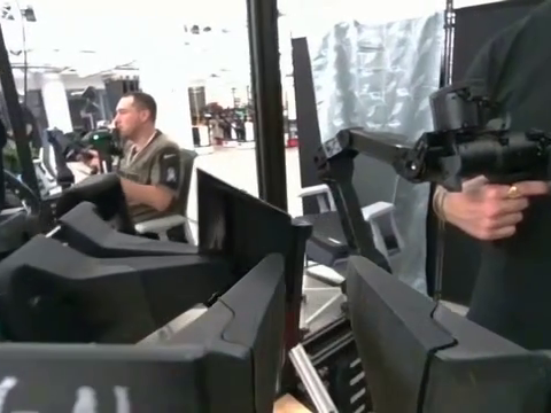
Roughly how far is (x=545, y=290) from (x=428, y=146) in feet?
1.14

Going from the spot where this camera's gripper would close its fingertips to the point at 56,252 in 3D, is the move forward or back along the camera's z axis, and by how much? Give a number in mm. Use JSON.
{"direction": "forward", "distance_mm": 34}

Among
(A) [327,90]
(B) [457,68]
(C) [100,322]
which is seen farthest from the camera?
(A) [327,90]

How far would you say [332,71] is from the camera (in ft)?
7.61

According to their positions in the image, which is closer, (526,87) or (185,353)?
(185,353)

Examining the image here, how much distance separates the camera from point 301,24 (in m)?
2.40

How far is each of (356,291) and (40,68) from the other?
5379 millimetres

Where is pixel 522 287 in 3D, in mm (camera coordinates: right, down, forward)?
(443, 145, 645)

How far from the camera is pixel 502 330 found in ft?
2.25

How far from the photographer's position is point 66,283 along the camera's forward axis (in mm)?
139

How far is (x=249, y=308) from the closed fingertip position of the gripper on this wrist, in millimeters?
42

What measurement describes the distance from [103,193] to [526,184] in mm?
573

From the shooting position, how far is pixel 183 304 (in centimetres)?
15.4

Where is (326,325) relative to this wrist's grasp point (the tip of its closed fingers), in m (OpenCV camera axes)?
(0.094, 0.231, 0.670)

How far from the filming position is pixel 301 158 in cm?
262.7

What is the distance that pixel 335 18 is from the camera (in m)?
2.24

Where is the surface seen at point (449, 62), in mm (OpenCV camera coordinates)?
(923, -764, 1935)

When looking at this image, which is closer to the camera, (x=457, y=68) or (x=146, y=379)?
(x=146, y=379)

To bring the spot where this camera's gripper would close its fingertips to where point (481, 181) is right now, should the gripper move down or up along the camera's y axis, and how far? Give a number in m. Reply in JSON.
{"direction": "up", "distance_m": 0.059}

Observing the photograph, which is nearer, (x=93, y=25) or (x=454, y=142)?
(x=454, y=142)

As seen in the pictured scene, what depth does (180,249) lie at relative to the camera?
0.16 m

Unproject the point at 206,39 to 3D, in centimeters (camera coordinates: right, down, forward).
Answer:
(-83.4, -201.2, 450.9)

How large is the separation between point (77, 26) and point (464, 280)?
15.673 ft

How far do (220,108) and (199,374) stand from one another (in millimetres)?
4847

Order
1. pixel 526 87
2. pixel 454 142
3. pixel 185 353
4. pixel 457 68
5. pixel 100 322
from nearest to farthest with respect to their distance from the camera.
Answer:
1. pixel 185 353
2. pixel 100 322
3. pixel 454 142
4. pixel 526 87
5. pixel 457 68

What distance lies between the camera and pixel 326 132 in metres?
2.43

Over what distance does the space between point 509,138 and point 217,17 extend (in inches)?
181.33
